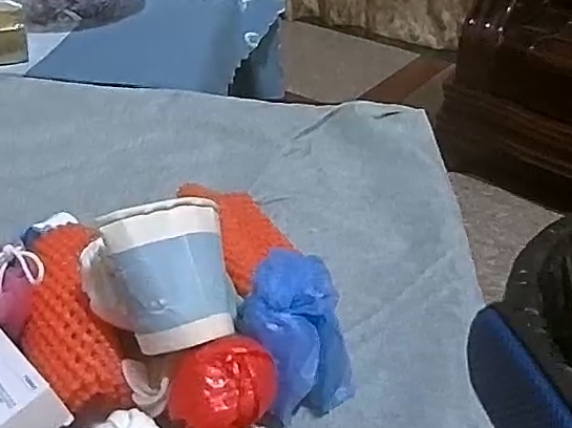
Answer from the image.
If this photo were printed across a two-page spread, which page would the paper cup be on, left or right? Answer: left
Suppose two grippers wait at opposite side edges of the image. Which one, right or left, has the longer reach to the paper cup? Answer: right
